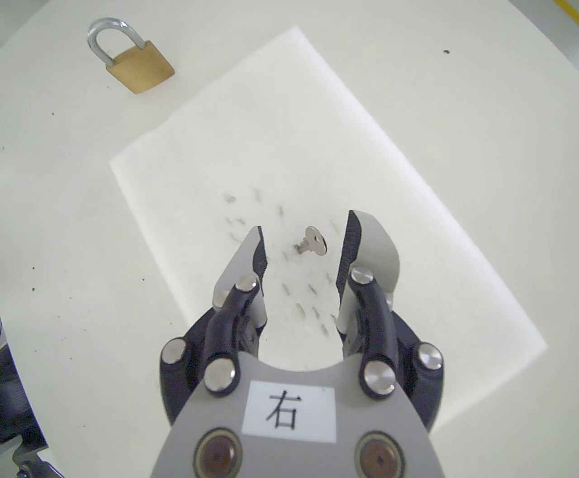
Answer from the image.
- Please report the distance between the lens and the brass padlock seen at (135, 62). Give it in m. Leave out the unit.
= 0.170
- How much distance separates the camera from the spot at pixel (479, 330)? Give it in m. Leave out the unit.
= 0.124
- Distance, the small silver key seen at (312, 242) to the brass padlock seen at (135, 62)? Give it in m. Leave out the unit.
= 0.209
- For this image, determine the depth of the spot at pixel (246, 343). Give it in m. Leave out the unit.
= 0.071
- Measure the straight-line distance from the spot at pixel (329, 137) to the spot at pixel (479, 330). Give it in m. Leave out the unit.
= 0.155
- Relative to the camera, is the spot at pixel (145, 160) farther off than the spot at pixel (388, 112)? Return a boolean.
= True
